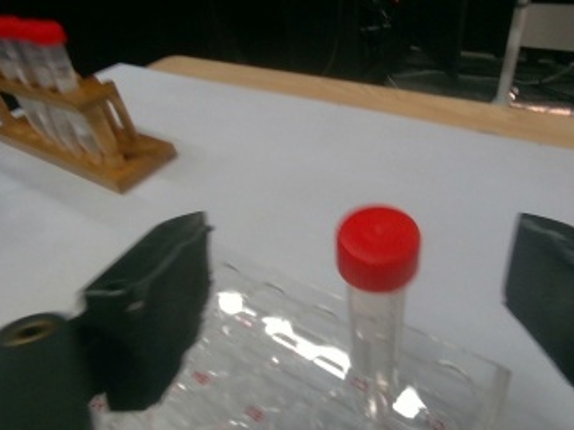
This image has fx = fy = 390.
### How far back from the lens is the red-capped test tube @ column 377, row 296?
9.5 cm.

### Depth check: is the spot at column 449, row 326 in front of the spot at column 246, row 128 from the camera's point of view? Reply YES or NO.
YES.

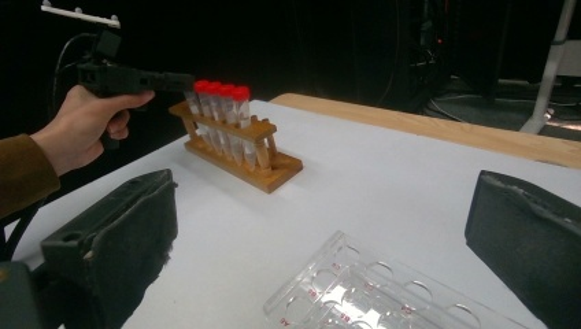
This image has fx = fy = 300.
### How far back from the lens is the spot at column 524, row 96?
168.7 cm.

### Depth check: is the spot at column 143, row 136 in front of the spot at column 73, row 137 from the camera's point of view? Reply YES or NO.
NO.

